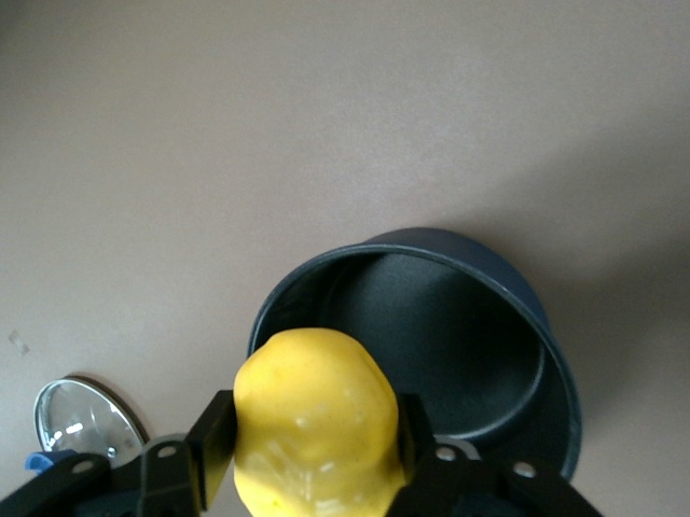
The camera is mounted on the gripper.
**What's the distance from my viewpoint to the spot at column 140, row 253, in cm? Reply in plain English.**
Somewhere near 37.5cm.

**Any lid in view? True or false?**
True

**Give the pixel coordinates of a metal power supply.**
I'd need a view that shows the metal power supply, and this one doesn't.

